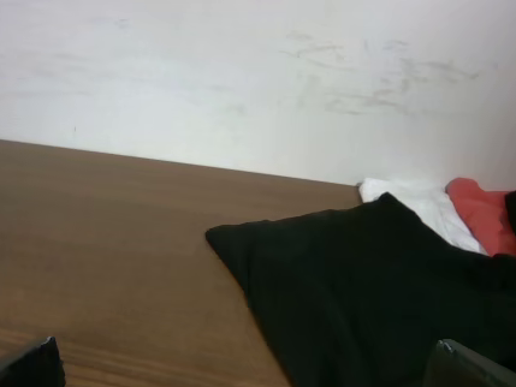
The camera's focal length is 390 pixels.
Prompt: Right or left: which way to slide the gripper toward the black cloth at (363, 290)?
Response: right

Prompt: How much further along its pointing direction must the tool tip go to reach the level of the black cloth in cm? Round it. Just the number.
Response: 25

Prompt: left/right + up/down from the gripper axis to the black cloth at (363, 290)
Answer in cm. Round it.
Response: right: 12 / down: 16

